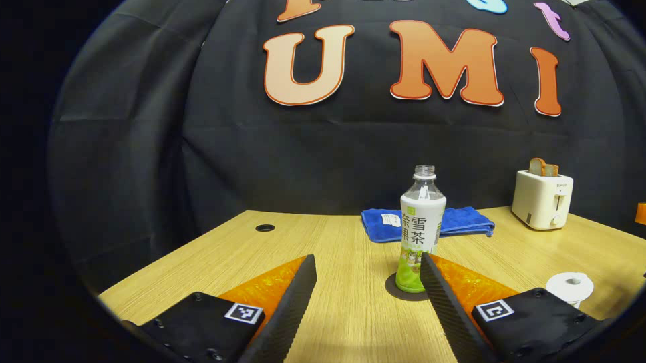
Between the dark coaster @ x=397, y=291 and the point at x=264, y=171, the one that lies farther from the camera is the point at x=264, y=171.
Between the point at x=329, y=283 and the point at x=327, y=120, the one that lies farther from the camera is the point at x=327, y=120.
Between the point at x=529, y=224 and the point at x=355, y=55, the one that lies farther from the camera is the point at x=355, y=55.
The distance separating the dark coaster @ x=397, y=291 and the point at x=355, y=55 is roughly 62.9 cm.
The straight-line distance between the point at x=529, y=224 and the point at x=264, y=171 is 76.0 cm.
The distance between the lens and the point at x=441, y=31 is 41.1 cm.
